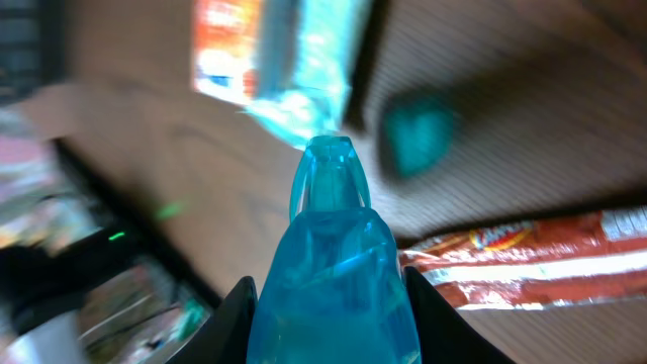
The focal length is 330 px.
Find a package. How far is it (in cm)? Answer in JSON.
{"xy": [567, 261], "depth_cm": 15.0}
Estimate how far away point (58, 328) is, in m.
0.355
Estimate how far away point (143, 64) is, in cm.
31.0
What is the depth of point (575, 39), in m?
0.139
